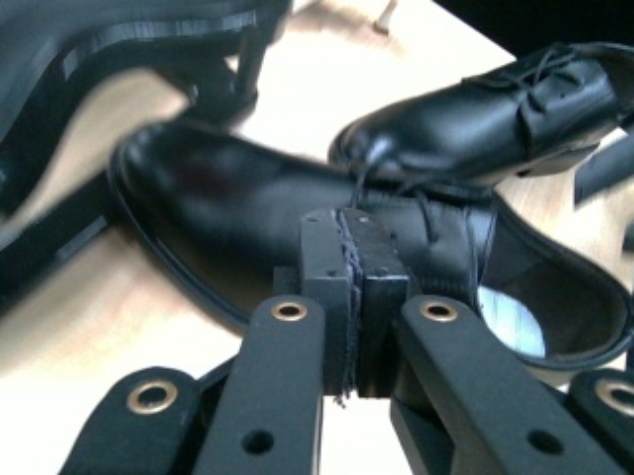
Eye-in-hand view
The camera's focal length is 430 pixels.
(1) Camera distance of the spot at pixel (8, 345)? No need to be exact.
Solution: 20 cm
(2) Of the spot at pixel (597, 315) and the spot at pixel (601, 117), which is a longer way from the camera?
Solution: The spot at pixel (601, 117)
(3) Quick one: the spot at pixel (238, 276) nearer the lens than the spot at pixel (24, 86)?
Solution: No
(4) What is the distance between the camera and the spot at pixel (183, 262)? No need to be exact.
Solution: 23 cm
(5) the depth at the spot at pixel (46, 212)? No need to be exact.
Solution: 22 cm
